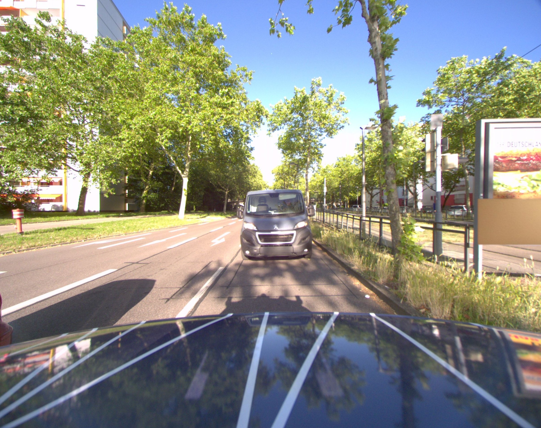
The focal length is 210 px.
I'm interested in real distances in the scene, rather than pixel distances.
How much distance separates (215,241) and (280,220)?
568 centimetres

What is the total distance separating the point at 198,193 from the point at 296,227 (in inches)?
1786

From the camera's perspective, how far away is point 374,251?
6.61 meters

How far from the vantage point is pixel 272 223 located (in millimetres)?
5658

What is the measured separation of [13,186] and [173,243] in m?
14.6

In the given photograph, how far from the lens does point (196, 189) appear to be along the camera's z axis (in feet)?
147

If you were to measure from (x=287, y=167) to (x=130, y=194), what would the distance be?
27187 millimetres

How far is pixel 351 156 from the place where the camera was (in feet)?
134

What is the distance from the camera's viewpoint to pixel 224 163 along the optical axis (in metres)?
26.5

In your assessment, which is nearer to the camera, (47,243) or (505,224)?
(505,224)

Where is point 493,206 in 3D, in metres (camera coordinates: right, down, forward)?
(3.39, -0.12, 3.21)

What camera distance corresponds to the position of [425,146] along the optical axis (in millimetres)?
5906

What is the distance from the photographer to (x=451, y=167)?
540cm

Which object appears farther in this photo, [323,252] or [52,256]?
[52,256]

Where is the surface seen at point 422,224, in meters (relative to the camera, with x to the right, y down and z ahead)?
(11.70, 0.79, 16.20)

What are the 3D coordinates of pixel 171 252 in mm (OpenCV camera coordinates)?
(-4061, 1559, 8253)

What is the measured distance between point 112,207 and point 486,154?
47340mm

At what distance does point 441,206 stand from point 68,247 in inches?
586

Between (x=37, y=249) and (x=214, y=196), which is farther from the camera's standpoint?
(x=214, y=196)

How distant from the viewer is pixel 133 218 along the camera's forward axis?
69.7 feet

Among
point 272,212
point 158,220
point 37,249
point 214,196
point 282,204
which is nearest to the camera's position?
point 282,204

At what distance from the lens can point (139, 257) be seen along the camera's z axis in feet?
24.4

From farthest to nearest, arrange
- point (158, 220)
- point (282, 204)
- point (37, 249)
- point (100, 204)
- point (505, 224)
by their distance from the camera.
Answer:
point (100, 204) → point (158, 220) → point (37, 249) → point (282, 204) → point (505, 224)
